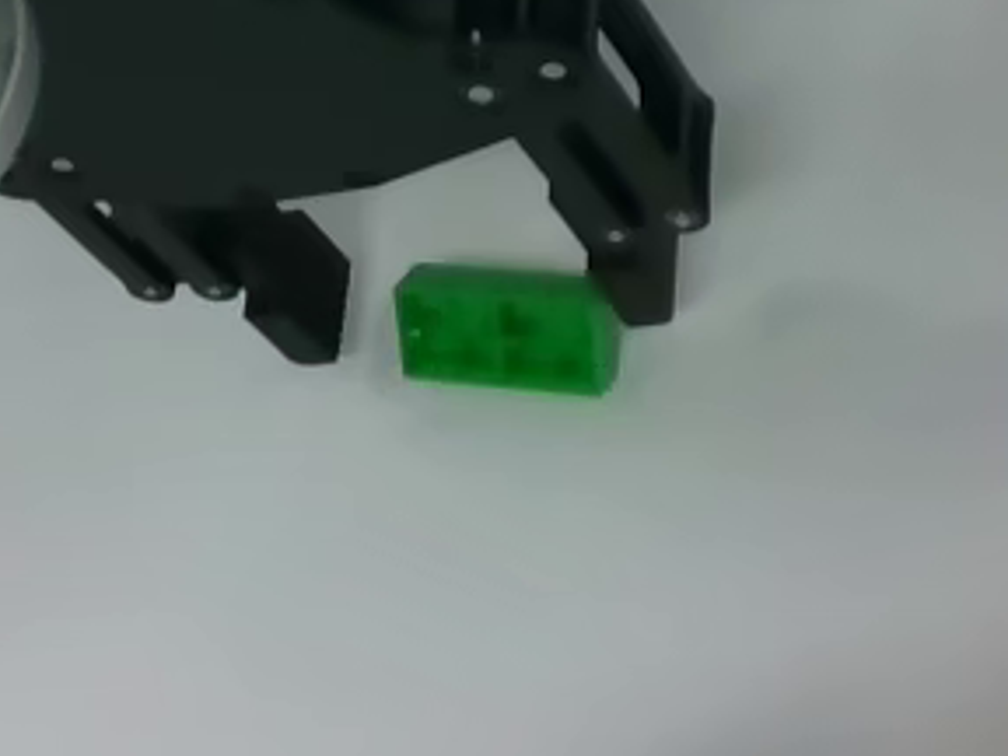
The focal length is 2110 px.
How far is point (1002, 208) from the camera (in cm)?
31.0
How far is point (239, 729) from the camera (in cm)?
30.7
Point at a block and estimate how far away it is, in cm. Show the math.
Location: (509, 337)
Opposite edges: (398, 317), (621, 338)
Size in the image = sqrt((621 - 398)^2 + (338 - 317)^2) = 224 px
True size ≈ 3.4 cm
Depth = focal length * true size / size in the image = 2110 * 3.4 / 224 = 32.0 cm
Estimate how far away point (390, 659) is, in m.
0.305
